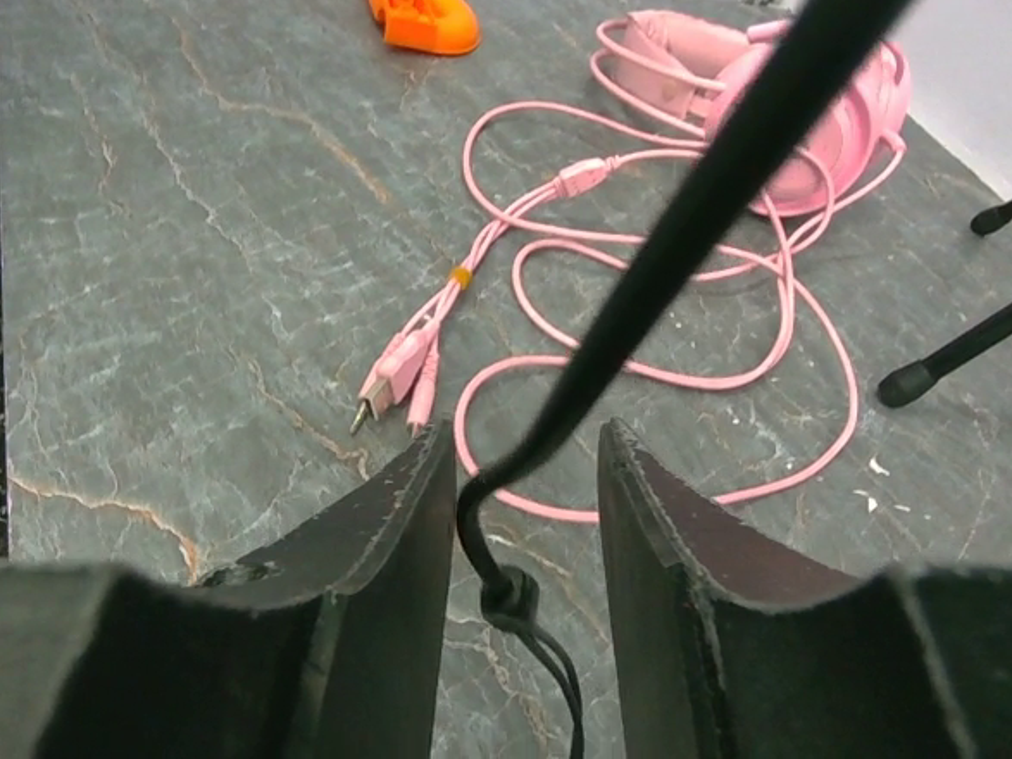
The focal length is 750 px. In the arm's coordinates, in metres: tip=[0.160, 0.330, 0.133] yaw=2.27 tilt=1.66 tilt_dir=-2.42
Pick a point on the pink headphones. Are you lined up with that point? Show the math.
Pink headphones: at (673, 94)
Spot straight below the gripper: (406, 663)
Gap right in the image ≈ 0.116 m
Gap up in the image ≈ 0.341 m
Image right, in the arm's axes = (cos(yaw), sin(yaw)) = (cos(2.27), sin(2.27)) = (-0.644, 0.765)
Image up, in the arm's axes = (-sin(yaw), cos(yaw)) = (-0.765, -0.644)
Move = gap right × image right + gap up × image up = 0.116 × (-0.644, 0.765) + 0.341 × (-0.765, -0.644) = (-0.336, -0.131) m
Goal = tip + move = (0.160, 0.330) + (-0.336, -0.131) = (-0.176, 0.199) m
Distance to move = √((-0.336)² + (-0.131)²) = 0.361 m
Lined up (within 0.02 m)? 0.361 ≥ 0.02, so no
